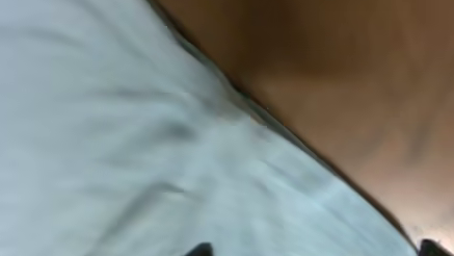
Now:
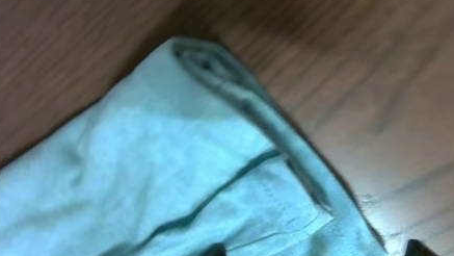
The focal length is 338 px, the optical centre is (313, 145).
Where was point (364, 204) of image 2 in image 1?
[413, 235]
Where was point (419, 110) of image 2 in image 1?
[450, 138]
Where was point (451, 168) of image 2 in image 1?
out of view
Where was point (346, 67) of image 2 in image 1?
[373, 108]
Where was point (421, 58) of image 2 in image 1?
[443, 89]
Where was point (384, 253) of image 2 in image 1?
out of view
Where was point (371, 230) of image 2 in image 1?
out of view
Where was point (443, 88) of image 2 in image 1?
out of view
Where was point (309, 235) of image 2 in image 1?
out of view
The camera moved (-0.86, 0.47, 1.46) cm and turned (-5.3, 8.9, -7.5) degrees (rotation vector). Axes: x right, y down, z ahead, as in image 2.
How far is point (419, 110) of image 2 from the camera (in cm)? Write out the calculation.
In image 1: (450, 138)
Lens distortion: small
Without the rotation = (450, 138) rotated by (5.3, -8.9, 7.5) degrees = (394, 122)
Shift in x = 394 - 419 = -25 px
Pixels from centre = 394 - 313 = 81 px
Depth = (focal length × move right - pixels from centre × move ahead) / shift = (338 × (-0.86) - 81 × 1.46) / (-25) = (-290.68 - 118.26) / (-25) = -408.94 / (-25) = 16.4 cm
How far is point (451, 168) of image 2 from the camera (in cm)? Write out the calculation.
In image 1: out of view, so can't triangulate
Estimated depth ≈ 18.4 cm
